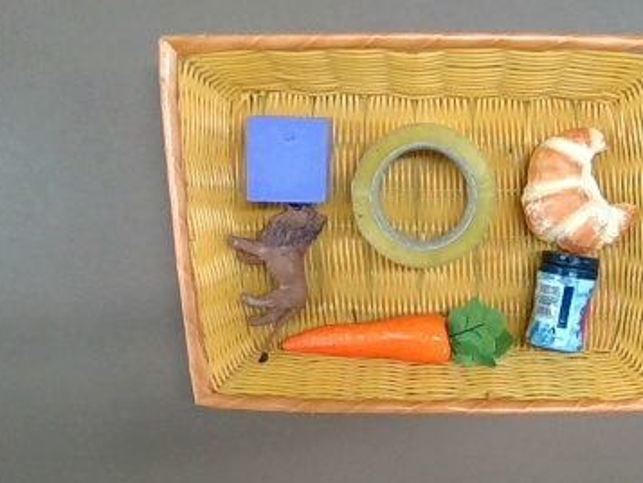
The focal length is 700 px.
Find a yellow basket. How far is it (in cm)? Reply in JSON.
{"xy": [510, 91], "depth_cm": 55.9}
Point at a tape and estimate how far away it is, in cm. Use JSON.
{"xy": [413, 253], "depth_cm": 57.5}
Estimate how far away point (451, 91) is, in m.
0.559
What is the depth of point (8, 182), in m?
0.588
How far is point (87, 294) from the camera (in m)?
0.604
